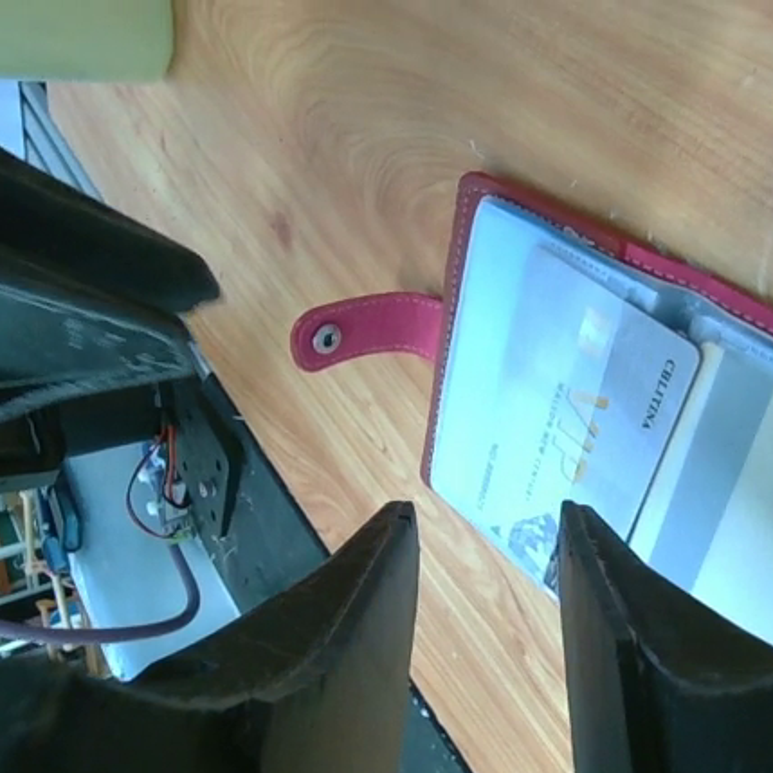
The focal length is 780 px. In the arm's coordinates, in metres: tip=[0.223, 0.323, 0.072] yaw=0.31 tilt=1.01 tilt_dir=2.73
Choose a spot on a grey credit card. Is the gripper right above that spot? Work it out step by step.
Grey credit card: pixel (597, 368)
Going straight down, the gripper lands at: (627, 465)
Offset right in the picture ≈ -0.009 m
Offset up in the picture ≈ 0.022 m
Picture right, in the arm's axes = (cos(yaw), sin(yaw)) = (cos(0.31), sin(0.31)) = (0.952, 0.305)
Picture up, in the arm's axes = (-sin(yaw), cos(yaw)) = (-0.305, 0.952)
Move = offset right × picture right + offset up × picture up = -0.009 × (0.952, 0.305) + 0.022 × (-0.305, 0.952) = (-0.015, 0.018) m
Target = tip + move = (0.223, 0.323) + (-0.015, 0.018) = (0.208, 0.341) m
Length of the move = √((-0.015)² + 0.018²) = 0.023 m
Lined up (within 0.02 m)? 0.023 ≥ 0.02, so no
